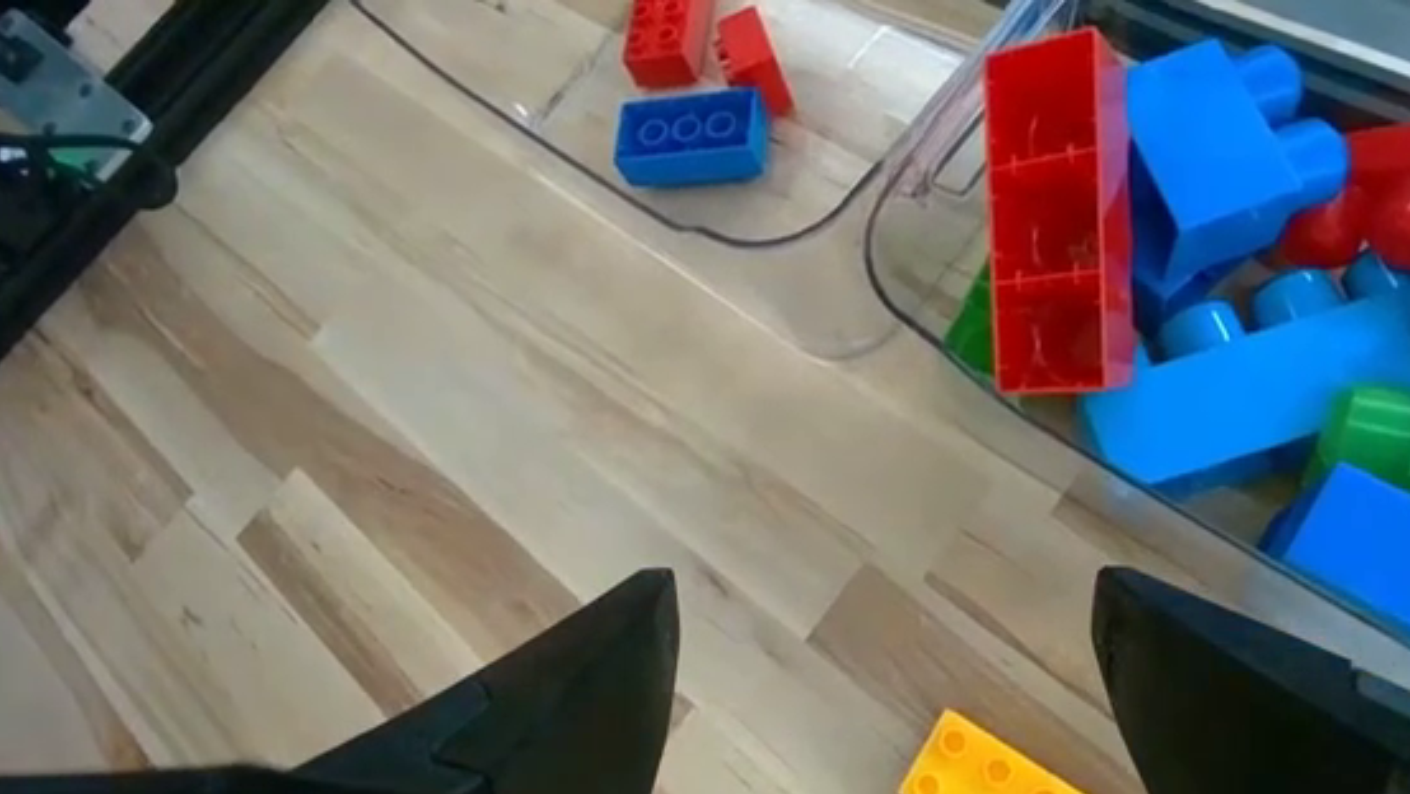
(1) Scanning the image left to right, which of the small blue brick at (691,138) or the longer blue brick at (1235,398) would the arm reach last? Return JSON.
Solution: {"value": "the longer blue brick"}
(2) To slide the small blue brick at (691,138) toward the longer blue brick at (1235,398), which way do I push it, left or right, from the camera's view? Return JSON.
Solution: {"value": "right"}
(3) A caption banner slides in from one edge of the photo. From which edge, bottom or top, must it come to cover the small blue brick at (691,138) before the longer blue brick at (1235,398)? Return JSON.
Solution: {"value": "top"}
